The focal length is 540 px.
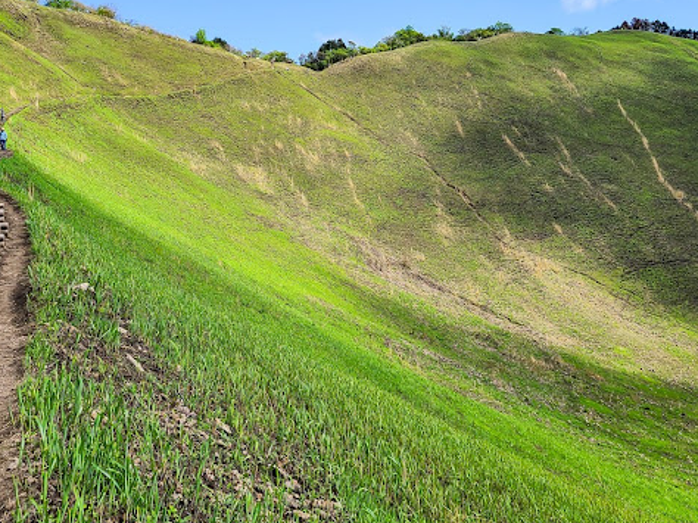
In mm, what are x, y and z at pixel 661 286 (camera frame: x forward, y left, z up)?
(52842, -30466, -2322)

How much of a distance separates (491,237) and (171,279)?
1616 inches

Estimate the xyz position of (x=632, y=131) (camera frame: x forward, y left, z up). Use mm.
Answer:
(74668, -39920, 18329)

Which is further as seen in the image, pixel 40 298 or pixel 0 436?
pixel 40 298

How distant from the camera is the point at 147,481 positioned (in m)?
8.30

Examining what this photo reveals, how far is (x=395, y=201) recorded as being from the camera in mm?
60722

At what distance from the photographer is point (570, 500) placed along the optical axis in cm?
1553

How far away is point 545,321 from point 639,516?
28.3 metres

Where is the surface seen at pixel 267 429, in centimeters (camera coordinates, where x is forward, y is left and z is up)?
(1231, 179, -364)

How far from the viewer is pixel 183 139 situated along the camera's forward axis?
58.6 meters

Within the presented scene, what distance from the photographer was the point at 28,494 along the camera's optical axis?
23.7ft

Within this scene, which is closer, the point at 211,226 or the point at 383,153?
the point at 211,226

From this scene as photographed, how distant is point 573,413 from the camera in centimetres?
3169

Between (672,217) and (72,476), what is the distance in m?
67.5

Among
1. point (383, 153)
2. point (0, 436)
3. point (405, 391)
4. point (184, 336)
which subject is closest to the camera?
point (0, 436)

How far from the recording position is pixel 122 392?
10.6m

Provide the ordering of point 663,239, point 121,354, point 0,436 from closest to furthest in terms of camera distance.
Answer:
point 0,436, point 121,354, point 663,239

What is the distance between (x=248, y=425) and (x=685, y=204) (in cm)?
6625

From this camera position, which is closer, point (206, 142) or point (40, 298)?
point (40, 298)

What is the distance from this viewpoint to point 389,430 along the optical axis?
15.1m

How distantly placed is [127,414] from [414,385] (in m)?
16.2

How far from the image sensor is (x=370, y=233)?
53.9 metres

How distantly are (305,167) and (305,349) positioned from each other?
1704 inches
